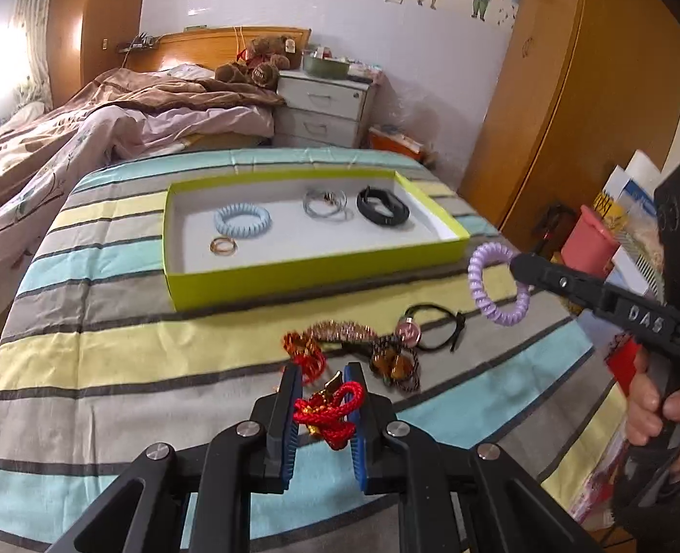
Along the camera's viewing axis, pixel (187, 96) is 85 centimetres out.
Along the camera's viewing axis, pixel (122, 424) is 12 centimetres out.
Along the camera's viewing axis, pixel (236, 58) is 136 centimetres out.
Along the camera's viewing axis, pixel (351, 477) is 13 centimetres out.
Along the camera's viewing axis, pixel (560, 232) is 85 centimetres out.
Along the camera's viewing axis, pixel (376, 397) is 9 centimetres out.
